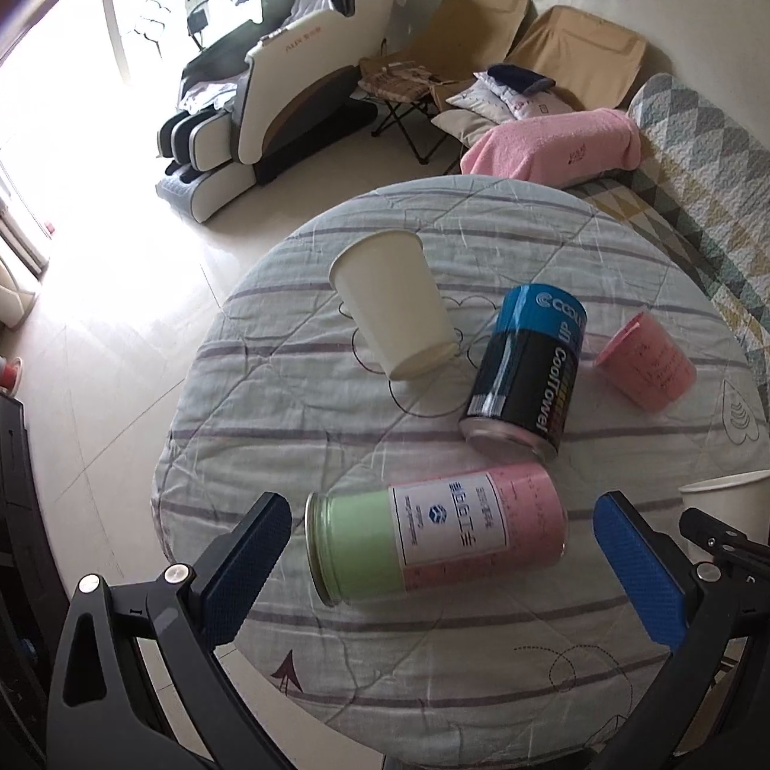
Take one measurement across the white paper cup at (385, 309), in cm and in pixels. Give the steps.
Real span ≈ 5.9 cm
Endpoints: (356, 323), (436, 286)
Span in the image = √((436 - 356)² + (323 - 286)²) = 88 px
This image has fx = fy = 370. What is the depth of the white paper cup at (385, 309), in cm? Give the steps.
Distance from the camera = focal length × real span / span in the image = 370 × 5.9 / 88 = 24.8 cm
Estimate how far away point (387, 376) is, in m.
0.238
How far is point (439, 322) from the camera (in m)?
0.228
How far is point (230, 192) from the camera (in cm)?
123.8
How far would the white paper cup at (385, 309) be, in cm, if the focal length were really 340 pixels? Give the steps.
Distance from the camera = focal length × real span / span in the image = 340 × 5.9 / 88 = 22.8 cm
